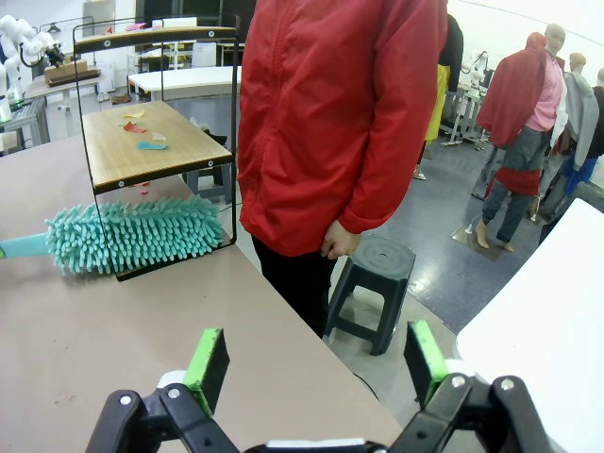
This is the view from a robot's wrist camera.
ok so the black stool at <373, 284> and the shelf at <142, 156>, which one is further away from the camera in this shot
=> The black stool sits farther back.
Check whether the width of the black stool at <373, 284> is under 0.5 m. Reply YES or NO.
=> YES.
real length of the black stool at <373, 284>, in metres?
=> Around 0.425 m, longest side.
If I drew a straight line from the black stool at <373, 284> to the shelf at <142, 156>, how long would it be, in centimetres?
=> Looks like 100.4 cm.
